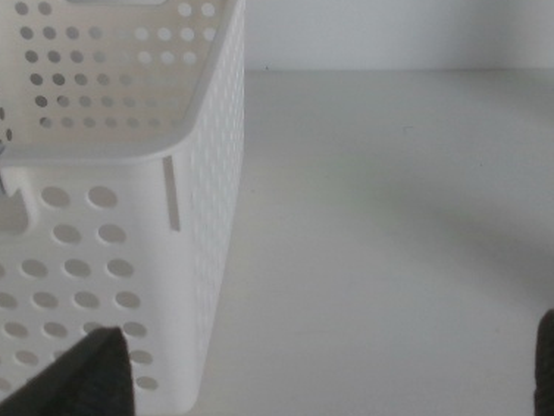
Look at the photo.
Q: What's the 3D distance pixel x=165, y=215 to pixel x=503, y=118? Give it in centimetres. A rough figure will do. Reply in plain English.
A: The vector from pixel x=165, y=215 to pixel x=503, y=118 has a length of 40 cm.
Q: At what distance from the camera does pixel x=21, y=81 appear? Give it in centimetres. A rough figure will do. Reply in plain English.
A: The scene depth at pixel x=21, y=81 is 48 cm.
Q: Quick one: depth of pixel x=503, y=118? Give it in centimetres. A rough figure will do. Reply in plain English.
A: In camera coordinates, pixel x=503, y=118 has a depth of 54 cm.
